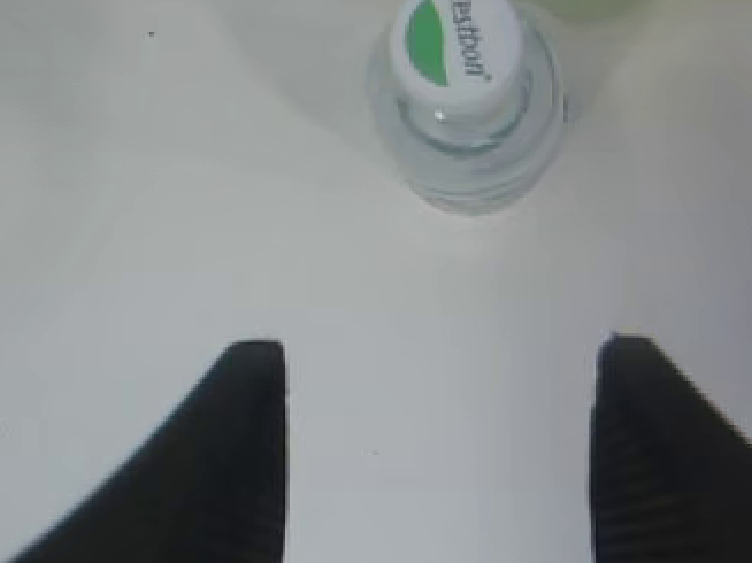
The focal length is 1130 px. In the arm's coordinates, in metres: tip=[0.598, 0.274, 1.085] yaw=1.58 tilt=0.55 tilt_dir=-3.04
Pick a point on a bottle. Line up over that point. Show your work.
Bottle: at (465, 74)
Where the gripper would land: (470, 351)
Gap right in the picture ~ 0.001 m
Gap up in the picture ~ 0.068 m
Picture right, in the arm's axes = (cos(yaw), sin(yaw)) = (cos(1.58), sin(1.58)) = (-0.009, 1.000)
Picture up, in the arm's axes = (-sin(yaw), cos(yaw)) = (-1.000, -0.009)
Move = gap right * picture right + gap up * picture up = 0.001 * (-0.009, 1.000) + 0.068 * (-1.000, -0.009) = (-0.068, 0.000) m
New position = tip + move = (0.598, 0.274) + (-0.068, 0.000) = (0.530, 0.274) m
Distance to move = sqrt((-0.068)**2 + 0.000**2) = 0.068 m
Lined up to begin with (within 0.02 m)? 0.068 >= 0.02, so no
